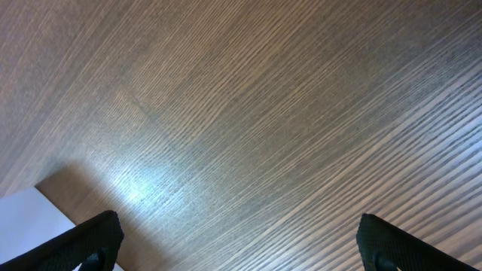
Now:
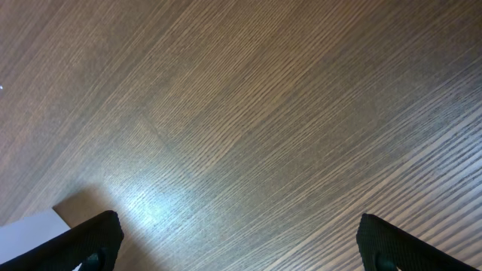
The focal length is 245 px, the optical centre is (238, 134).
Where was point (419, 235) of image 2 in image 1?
[408, 200]
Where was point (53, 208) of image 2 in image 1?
[36, 186]
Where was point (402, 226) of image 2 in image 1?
[392, 192]
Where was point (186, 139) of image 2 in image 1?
[169, 109]
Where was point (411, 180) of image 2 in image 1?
[402, 144]
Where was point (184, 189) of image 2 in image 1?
[169, 162]
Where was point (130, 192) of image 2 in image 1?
[114, 167]
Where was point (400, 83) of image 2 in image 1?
[393, 42]
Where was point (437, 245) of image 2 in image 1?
[424, 208]
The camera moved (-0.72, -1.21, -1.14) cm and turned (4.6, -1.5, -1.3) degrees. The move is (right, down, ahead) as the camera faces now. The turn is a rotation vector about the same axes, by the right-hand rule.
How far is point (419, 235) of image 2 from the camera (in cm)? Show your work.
Same point in image 1: (408, 200)
Lens distortion: small
With the camera's turn undone = (408, 200) rotated by (-4.6, 1.5, 1.3) degrees = (421, 227)
Disparity in y = 227 - 235 = -8 px, too small to triangulate
Depth by eye ≈ 22.3 cm
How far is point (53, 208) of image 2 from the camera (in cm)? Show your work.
Same point in image 1: (36, 186)
Lens distortion: small
With the camera's turn undone = (36, 186) rotated by (-4.6, 1.5, 1.3) degrees = (41, 201)
Disparity in x = 41 - 53 = -12 px
Pixels from centre = 41 - 238 = -197 px
Depth = (focal length · move right - pixels from centre · move ahead) / disparity = (245 · (-0.72) - (-197) · (-1.14)) / (-12) = (-176.4 - 224.58) / (-12) = -400.98 / (-12) = 33.4 cm
